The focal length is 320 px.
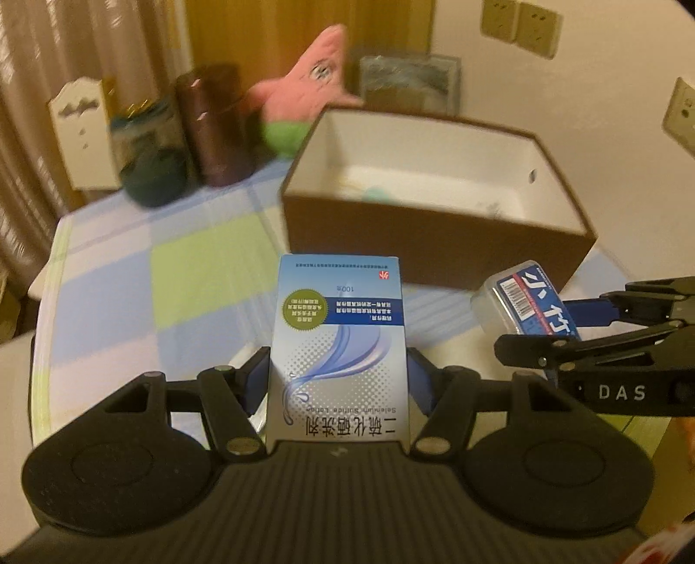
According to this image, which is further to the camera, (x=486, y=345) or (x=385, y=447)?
(x=486, y=345)

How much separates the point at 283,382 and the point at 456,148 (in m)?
0.464

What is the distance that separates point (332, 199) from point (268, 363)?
19.0 centimetres

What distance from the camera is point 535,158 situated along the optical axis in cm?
41.3

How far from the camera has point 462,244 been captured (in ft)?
0.999

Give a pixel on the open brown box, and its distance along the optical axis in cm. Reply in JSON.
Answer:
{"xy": [435, 243], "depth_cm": 31.2}

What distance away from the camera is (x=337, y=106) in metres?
0.447

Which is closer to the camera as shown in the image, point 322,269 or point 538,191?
point 322,269

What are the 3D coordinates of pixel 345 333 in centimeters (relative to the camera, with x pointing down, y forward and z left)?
(2.6, 14.3, -0.3)

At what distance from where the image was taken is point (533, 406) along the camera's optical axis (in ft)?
0.246

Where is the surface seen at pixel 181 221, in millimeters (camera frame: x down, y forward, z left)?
(-81, 447, 238)

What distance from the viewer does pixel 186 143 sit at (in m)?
0.454

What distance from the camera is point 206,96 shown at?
391 mm

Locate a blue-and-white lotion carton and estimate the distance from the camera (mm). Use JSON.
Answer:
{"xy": [339, 347], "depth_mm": 140}

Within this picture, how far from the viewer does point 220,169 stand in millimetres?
477

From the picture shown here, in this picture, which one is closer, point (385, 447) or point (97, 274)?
point (385, 447)

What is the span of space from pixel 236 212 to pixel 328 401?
39.0 cm

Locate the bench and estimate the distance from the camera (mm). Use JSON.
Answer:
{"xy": [130, 282], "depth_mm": 369}

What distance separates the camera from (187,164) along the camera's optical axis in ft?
1.586

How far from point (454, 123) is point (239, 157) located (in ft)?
1.124
